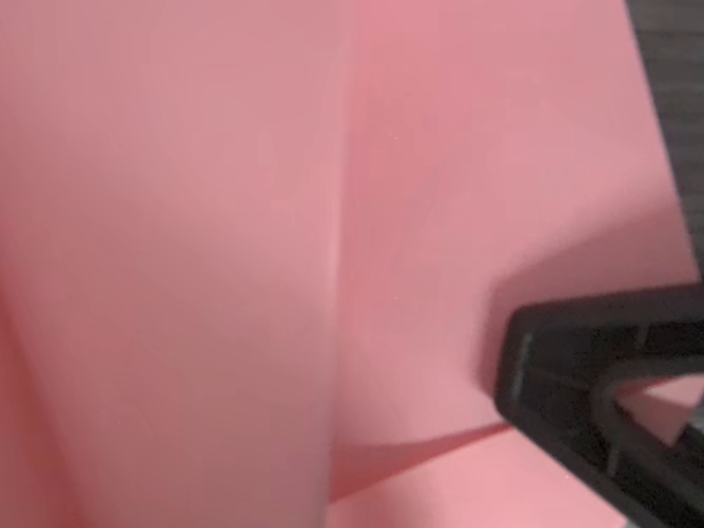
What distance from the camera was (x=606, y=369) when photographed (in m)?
0.099

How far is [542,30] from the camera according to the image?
110mm

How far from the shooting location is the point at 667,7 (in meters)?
0.120

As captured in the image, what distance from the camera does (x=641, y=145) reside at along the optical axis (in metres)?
0.120

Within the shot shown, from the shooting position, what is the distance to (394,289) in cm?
10.6

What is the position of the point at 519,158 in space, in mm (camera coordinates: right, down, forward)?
(25, -15, 111)

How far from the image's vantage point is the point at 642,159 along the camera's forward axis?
121 mm

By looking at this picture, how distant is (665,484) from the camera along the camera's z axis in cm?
9.5

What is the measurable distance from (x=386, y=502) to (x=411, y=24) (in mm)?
66

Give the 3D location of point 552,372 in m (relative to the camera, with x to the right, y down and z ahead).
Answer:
(0.029, 0.015, 0.108)

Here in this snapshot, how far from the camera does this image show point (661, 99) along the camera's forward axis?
0.122 meters

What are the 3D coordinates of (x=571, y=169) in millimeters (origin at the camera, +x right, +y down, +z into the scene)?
(34, -14, 115)

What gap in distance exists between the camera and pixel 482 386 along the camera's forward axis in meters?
0.114
